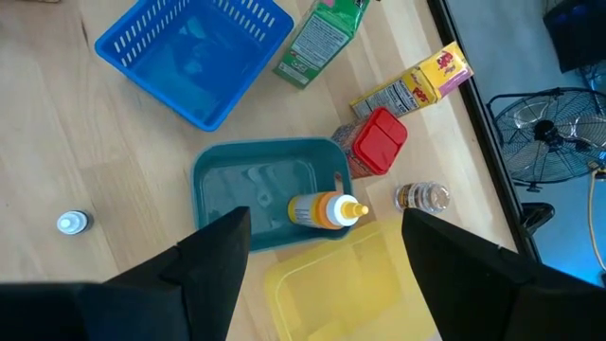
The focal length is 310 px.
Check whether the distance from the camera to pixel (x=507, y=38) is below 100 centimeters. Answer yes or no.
no
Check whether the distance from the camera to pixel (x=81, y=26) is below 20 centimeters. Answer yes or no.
no
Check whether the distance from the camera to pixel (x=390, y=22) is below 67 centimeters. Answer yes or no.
yes
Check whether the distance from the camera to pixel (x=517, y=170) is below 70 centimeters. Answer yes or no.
no
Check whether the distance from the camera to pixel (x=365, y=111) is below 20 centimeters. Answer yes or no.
no
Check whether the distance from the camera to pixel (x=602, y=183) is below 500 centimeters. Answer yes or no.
yes
